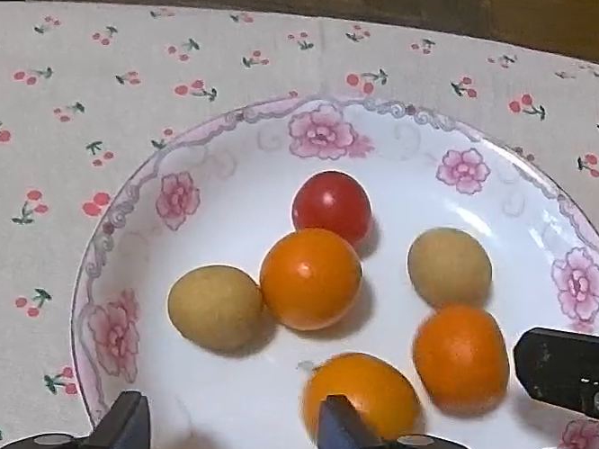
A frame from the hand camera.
Put a dot at the midpoint of the small yellow-brown fruit near (218, 307) and the red tomato near (332, 202): is the red tomato near (332, 202) to the dot's right or left?
Right
If I want to set a napkin beside the small yellow-brown fruit near (218, 307) on the side away from the red tomato near (332, 202), which side of the small yellow-brown fruit near (218, 307) is that in the image, left or right?
Left
